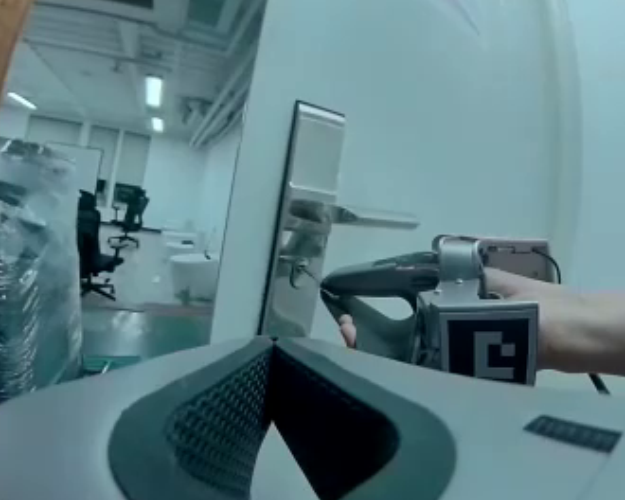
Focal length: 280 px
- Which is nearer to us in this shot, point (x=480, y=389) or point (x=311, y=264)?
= point (x=480, y=389)
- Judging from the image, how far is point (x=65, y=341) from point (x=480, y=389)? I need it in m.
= 1.2
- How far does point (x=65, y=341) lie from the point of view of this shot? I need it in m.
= 0.8
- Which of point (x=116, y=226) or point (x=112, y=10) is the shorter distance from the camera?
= point (x=112, y=10)
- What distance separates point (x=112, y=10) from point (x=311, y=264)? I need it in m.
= 2.6
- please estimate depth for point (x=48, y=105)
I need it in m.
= 2.4
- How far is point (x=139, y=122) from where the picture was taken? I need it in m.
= 3.0
